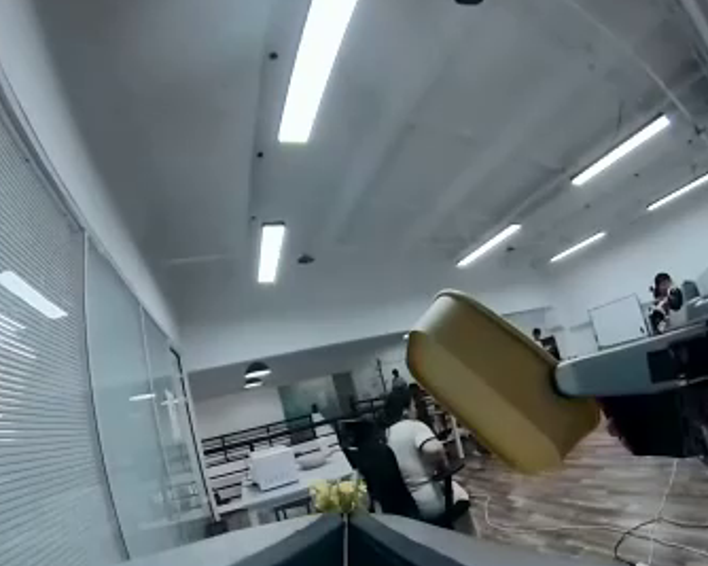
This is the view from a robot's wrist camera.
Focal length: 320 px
Distance of the point at 543,314 from the lens? Reply in plain English.
Answer:
6.80 m.
Distance of the point at 191,79 from camera < 1.1 m? Yes or no?
Answer:
No.
Is the distance from the camera to the point at 200,289 smaller than the distance from the camera to the point at 611,340? Yes or no?
Answer:
Yes.
Need to know if the point at 425,272 is further from the camera than the point at 249,274. Yes or no?
Answer:
Yes.
the camera and the point at 335,299 more than 11 m apart? Yes or no?
Answer:
No.
Kindly provide the distance between the point at 543,314 and the point at 425,272. Reply in plain English.
Answer:
I'd say 3.21 m.
Between the point at 249,274 and the point at 611,340, how far is it? Reply in plain English.
Answer:
approx 7.32 m
